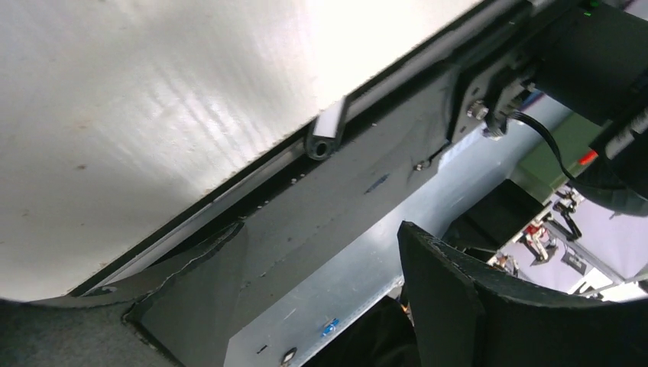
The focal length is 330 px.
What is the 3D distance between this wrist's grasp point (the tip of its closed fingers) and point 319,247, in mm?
93

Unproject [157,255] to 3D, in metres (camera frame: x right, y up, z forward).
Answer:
(-0.069, -0.028, 0.133)

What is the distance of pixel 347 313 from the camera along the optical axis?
0.539m

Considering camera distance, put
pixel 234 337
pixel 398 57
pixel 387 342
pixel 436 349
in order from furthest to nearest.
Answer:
pixel 387 342 > pixel 234 337 > pixel 398 57 > pixel 436 349

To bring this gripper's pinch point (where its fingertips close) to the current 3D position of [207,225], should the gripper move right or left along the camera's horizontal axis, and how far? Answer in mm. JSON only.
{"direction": "left", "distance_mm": 51}

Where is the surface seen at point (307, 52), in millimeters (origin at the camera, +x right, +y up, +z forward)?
(-7, 44, 109)

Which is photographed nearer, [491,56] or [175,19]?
[175,19]

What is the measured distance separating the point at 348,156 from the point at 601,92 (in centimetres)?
16.8

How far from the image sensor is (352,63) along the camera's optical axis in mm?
127

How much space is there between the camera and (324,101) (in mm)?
131

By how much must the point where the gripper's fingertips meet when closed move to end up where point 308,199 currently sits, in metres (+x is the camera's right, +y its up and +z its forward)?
(-0.009, 0.012, 0.031)

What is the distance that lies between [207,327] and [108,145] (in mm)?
57

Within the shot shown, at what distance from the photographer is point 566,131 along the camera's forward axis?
51.8cm

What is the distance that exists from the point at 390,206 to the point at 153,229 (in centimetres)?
19.8

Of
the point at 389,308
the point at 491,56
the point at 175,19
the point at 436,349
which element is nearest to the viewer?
the point at 175,19

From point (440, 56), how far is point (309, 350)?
1.712ft

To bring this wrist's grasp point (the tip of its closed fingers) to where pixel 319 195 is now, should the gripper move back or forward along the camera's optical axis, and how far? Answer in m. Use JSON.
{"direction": "forward", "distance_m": 0.036}

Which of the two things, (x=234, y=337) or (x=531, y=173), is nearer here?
(x=234, y=337)

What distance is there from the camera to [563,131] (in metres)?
0.520

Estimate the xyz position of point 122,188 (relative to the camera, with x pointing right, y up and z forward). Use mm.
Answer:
(-62, 0, 99)

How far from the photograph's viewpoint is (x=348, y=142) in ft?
0.549

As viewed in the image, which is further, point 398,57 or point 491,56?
point 491,56

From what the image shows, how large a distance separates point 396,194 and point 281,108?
0.169m

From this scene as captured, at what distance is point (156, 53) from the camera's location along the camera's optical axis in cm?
7.9

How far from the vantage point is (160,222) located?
0.118 metres

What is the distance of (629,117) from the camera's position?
193mm

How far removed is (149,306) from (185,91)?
57mm
